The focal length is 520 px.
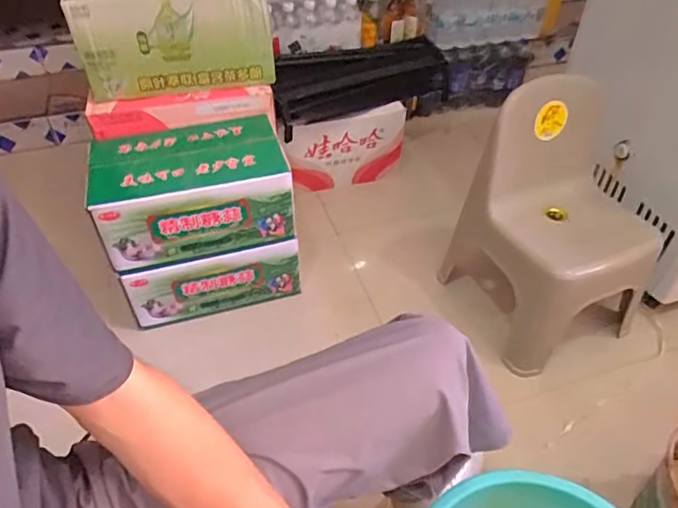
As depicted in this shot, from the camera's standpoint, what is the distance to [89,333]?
1.139ft

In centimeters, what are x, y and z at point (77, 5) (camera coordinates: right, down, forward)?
(-48.7, -46.2, 96.4)

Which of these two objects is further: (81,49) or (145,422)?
(81,49)

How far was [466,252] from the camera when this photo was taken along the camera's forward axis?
113.2cm

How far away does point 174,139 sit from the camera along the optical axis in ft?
3.477

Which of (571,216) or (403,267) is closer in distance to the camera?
(571,216)

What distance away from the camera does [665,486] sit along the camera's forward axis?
2.497ft

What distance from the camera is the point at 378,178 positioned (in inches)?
59.58

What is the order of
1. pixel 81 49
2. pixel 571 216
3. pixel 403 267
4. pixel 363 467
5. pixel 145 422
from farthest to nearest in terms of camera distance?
pixel 403 267 → pixel 571 216 → pixel 81 49 → pixel 363 467 → pixel 145 422

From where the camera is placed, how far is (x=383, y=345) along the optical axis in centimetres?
50.7

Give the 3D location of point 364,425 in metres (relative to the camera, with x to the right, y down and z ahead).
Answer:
(0.023, 0.155, 0.468)

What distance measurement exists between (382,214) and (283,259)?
419mm

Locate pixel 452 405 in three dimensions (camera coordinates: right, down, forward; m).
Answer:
(0.108, 0.144, 0.490)

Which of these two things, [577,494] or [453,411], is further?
[577,494]

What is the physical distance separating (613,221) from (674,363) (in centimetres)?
35.8

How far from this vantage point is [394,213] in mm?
1477

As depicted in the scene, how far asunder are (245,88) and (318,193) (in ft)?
1.369

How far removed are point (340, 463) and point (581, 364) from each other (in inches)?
34.20

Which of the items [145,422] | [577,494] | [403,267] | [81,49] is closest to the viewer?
[145,422]

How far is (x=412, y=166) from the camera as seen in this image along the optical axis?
5.106 ft

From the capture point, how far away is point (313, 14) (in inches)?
54.85

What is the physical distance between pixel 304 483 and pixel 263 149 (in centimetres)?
73.0

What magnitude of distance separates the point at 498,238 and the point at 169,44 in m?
0.768
